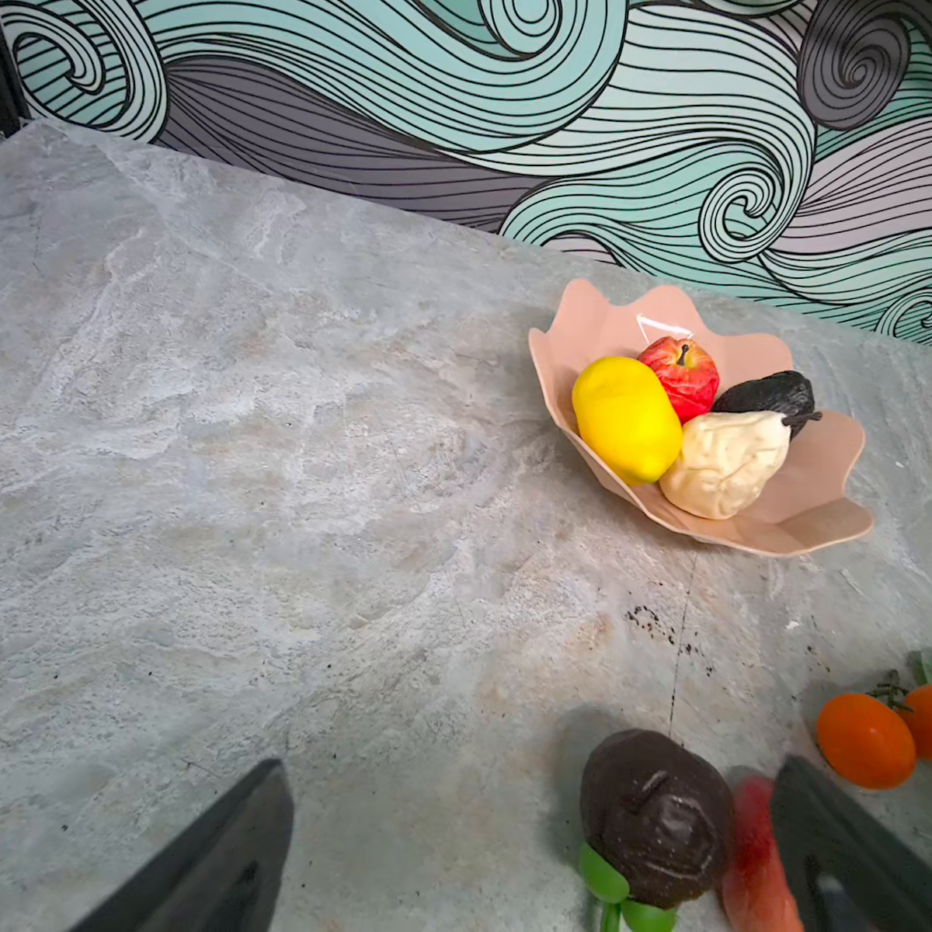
Of the two objects the lemon and the red apple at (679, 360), the closer one to the fingertips is the lemon.
The vertical direction in the picture that takes the red apple to the peach-pink fruit bowl at (803, 516) is down.
The photo shows the lemon, relative to the dark avocado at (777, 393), on the left.
With the lemon as the reference, the peach-pink fruit bowl at (803, 516) lies to the right in the picture.
